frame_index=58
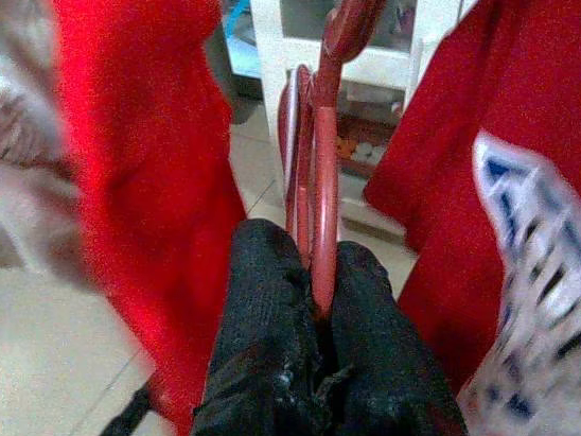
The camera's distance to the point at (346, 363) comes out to 64 millimetres.
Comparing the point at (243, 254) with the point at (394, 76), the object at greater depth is the point at (394, 76).
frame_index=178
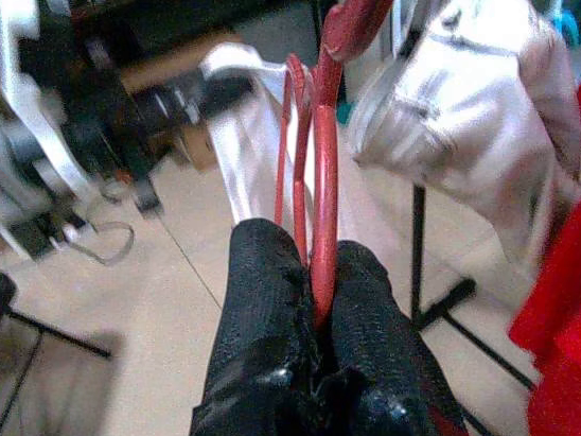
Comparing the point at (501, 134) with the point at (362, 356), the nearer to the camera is the point at (362, 356).
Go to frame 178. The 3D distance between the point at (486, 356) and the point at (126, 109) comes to 972 millimetres.
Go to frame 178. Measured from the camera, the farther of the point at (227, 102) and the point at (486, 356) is the point at (486, 356).
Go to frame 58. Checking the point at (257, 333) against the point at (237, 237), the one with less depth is the point at (257, 333).
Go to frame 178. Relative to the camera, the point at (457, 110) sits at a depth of 441 millimetres.
